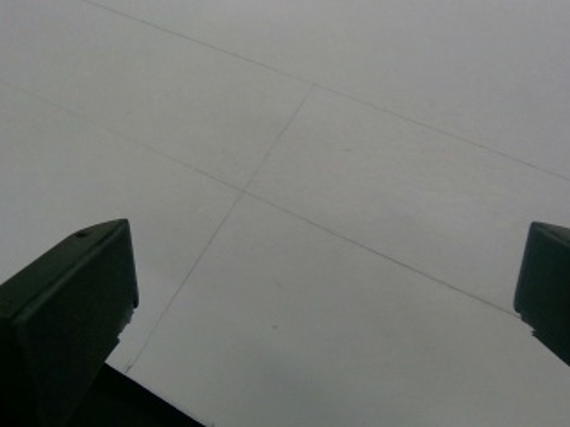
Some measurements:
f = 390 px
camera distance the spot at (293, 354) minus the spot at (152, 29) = -10 centimetres.
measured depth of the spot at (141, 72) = 26 centimetres.
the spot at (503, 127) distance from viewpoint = 24 centimetres.
